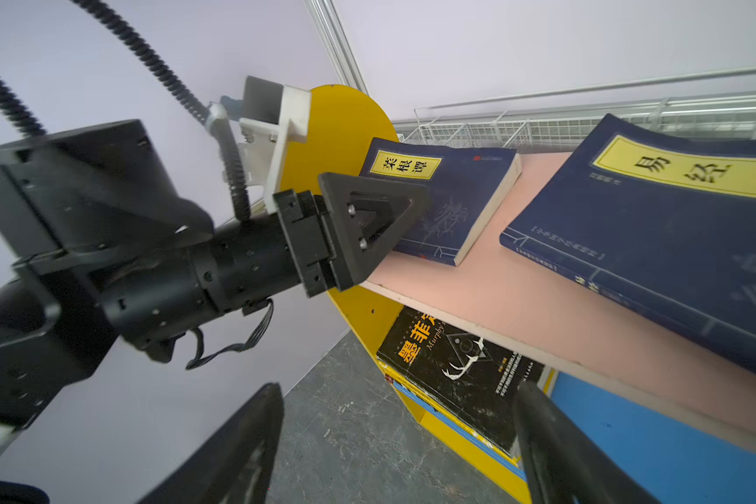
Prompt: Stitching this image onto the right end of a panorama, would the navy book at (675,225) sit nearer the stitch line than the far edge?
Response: No.

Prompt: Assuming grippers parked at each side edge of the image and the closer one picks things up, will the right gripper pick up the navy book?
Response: Yes.

